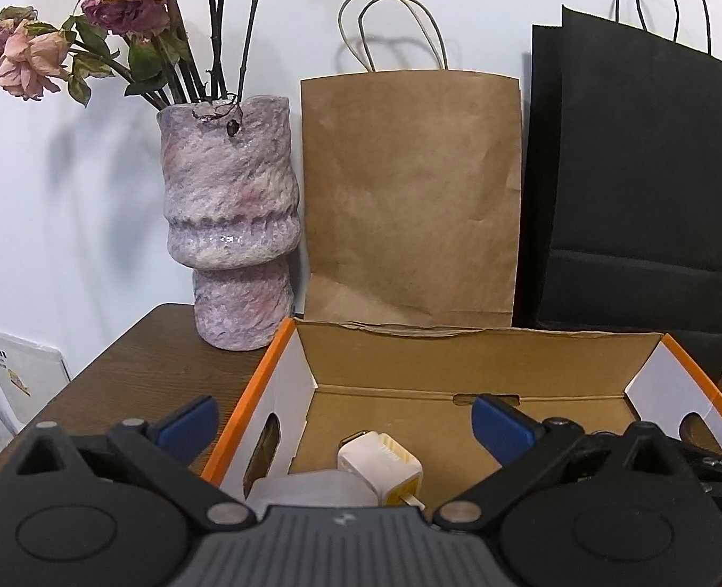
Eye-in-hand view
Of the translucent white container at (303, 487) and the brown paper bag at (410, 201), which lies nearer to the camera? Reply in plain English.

The translucent white container is closest.

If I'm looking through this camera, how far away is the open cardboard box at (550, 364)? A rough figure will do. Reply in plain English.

Around 30 cm.

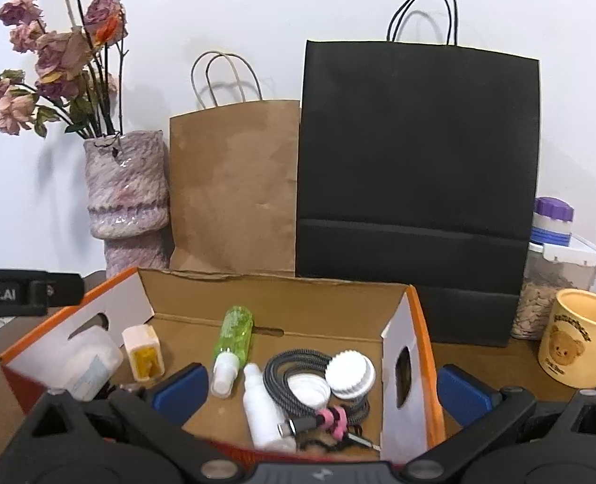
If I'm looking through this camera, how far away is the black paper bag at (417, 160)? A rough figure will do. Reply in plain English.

Around 33 cm.

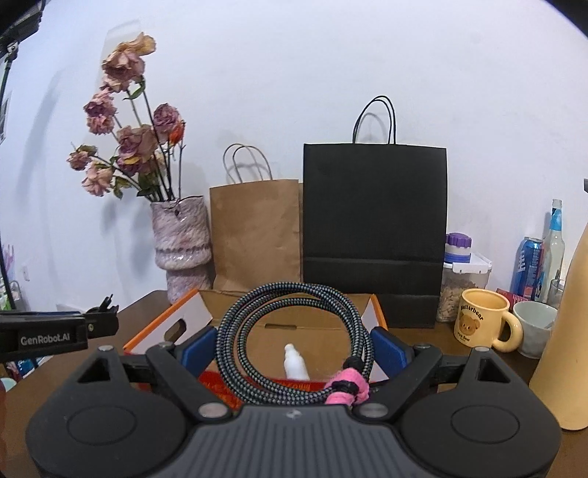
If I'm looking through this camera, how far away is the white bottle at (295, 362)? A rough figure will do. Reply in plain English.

Around 35 cm.

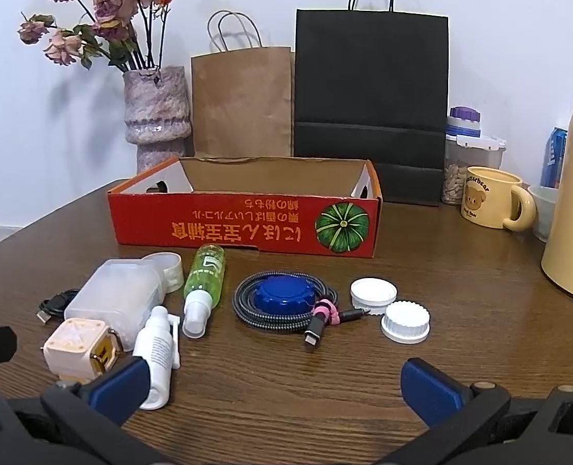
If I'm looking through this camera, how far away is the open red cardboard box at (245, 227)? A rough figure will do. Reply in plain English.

Around 44 cm.

